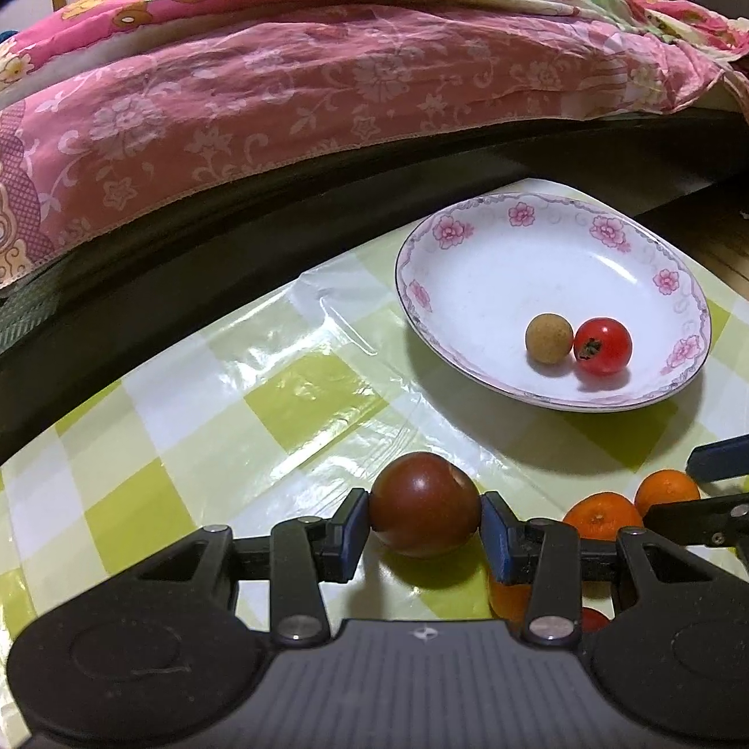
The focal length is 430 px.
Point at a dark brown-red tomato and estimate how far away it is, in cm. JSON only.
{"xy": [424, 511], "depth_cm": 13.6}
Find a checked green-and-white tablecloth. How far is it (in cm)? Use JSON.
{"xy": [203, 438], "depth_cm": 19.6}
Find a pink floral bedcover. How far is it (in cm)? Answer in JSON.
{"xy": [249, 116], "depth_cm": 19.0}
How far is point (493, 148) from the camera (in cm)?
30.2
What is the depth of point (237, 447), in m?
0.195
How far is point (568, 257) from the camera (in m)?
0.270
